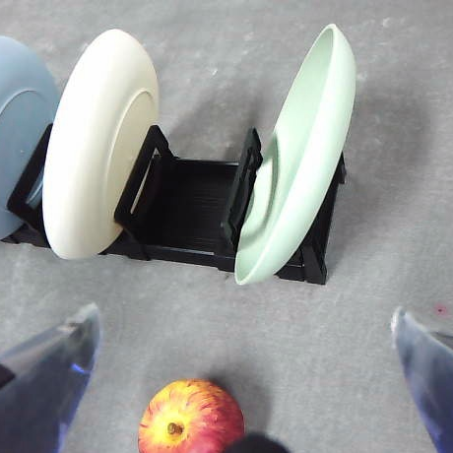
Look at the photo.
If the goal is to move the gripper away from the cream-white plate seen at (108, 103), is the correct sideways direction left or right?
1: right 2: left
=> 1
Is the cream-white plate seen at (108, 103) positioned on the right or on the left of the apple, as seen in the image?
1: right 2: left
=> 2
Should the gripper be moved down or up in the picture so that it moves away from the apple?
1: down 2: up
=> 2
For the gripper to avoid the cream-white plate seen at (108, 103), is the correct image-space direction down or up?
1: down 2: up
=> 1
